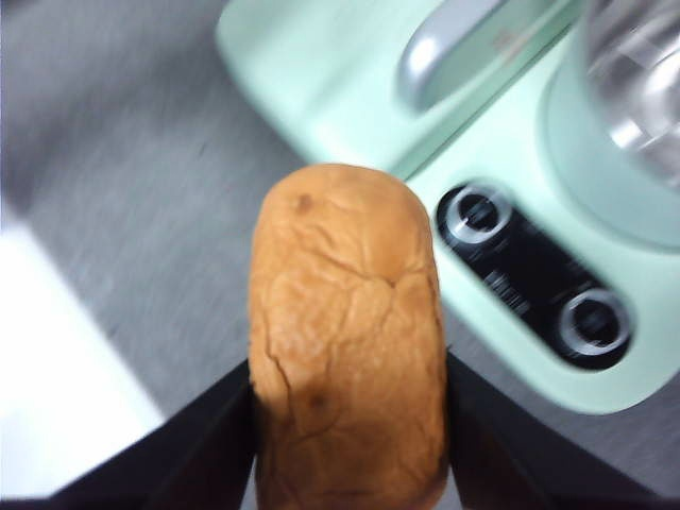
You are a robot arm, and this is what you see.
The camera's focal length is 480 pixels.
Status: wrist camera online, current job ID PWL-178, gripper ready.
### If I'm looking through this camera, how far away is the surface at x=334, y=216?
roughly 4.4 inches

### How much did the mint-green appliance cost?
I can't tell its price from a photo.

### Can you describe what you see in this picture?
A rounded, orange-brown object with a cracked surface is in front of my black gripper fingers, with a mint-green appliance with two round knobs behind it on a grey surface.

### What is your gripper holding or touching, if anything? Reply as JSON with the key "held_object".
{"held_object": "rounded orange-brown object with a cracked surface"}

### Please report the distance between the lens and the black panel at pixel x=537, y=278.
roughly 11.0 inches

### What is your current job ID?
My current job ID is PWL-178.

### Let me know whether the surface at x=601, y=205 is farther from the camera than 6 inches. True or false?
true

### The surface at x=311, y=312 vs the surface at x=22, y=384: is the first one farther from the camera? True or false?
false

